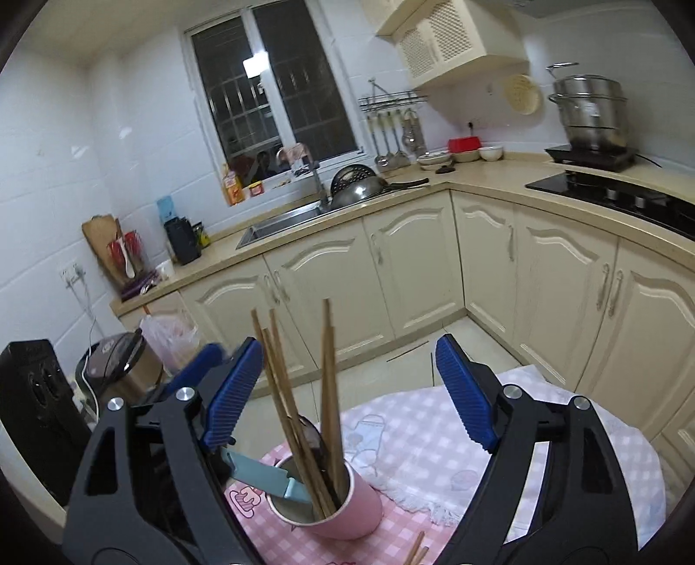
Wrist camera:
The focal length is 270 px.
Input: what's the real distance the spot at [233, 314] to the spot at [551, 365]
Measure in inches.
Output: About 52.7in.
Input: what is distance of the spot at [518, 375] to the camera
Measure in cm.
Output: About 29.6cm.
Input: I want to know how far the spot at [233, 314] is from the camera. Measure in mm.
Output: About 1093mm.
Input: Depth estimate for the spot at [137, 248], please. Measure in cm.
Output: About 109.9cm.
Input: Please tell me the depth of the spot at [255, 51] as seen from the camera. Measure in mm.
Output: About 1208mm.
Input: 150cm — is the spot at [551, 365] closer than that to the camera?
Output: Yes.
